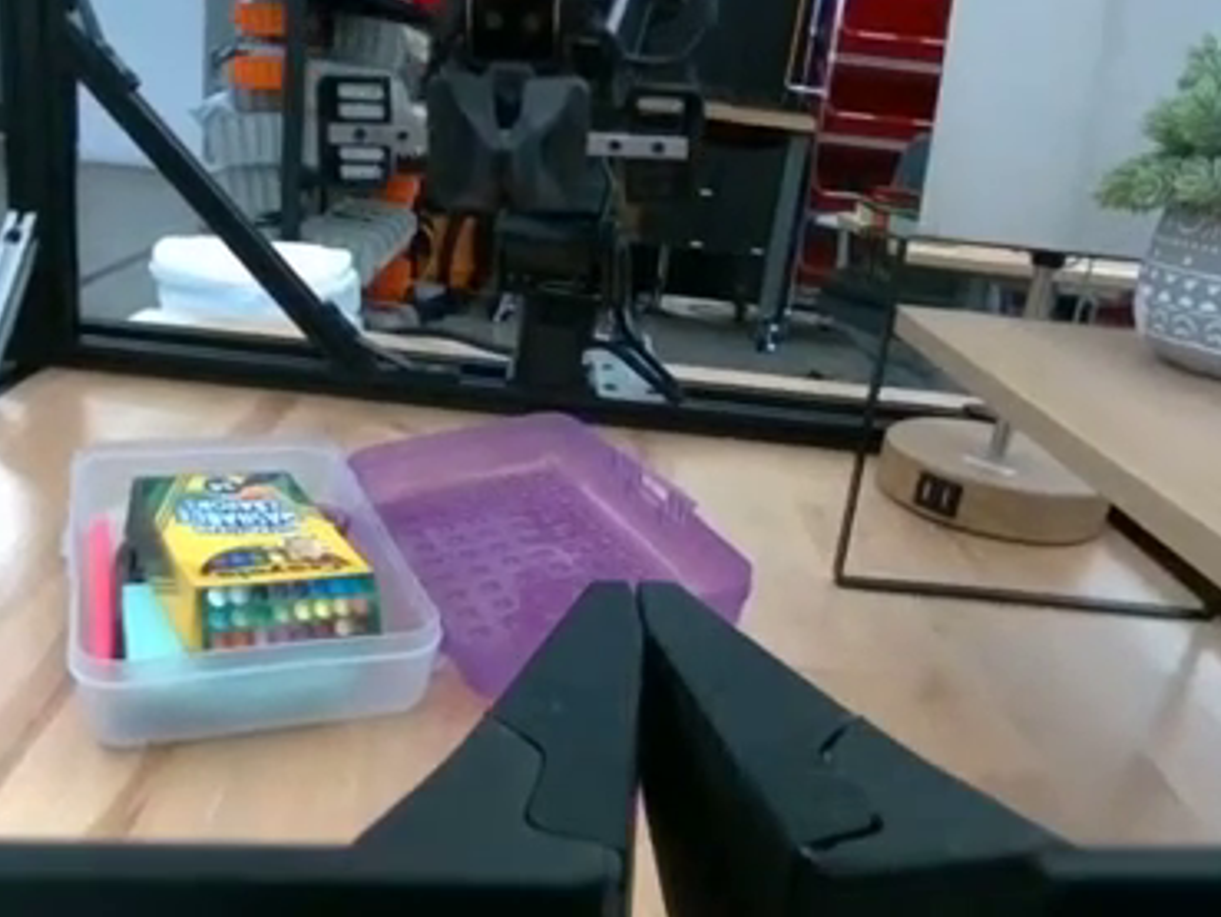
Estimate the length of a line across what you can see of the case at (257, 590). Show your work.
Physical size ≈ 13.7 cm
Edges: (68, 596), (422, 585)
Apparent size = √((422 - 68)² + (596 - 585)²) = 354 px
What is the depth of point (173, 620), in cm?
39.3
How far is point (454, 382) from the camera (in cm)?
74.4
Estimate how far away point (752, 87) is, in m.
4.046
